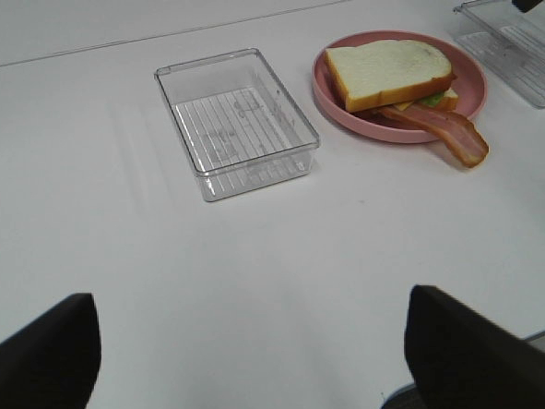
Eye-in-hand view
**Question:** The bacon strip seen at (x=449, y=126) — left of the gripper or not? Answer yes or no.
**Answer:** No

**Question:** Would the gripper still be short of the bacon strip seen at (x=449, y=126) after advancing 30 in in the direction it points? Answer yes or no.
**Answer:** No

